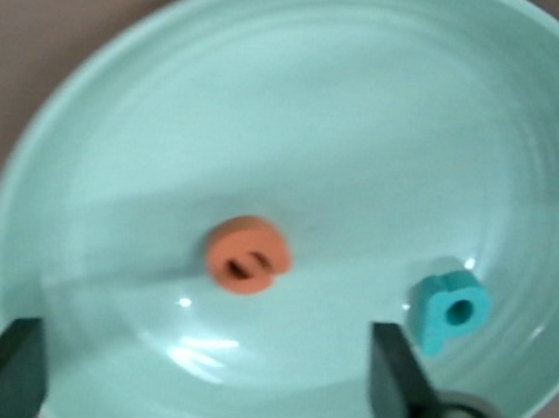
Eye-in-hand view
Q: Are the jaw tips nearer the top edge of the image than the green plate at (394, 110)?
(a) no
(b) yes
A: a
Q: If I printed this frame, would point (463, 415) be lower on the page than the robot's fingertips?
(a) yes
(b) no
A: a
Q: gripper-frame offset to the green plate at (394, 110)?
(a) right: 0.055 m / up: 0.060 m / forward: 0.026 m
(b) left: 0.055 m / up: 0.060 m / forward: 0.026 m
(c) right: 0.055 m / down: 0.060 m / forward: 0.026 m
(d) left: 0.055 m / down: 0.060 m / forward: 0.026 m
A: a
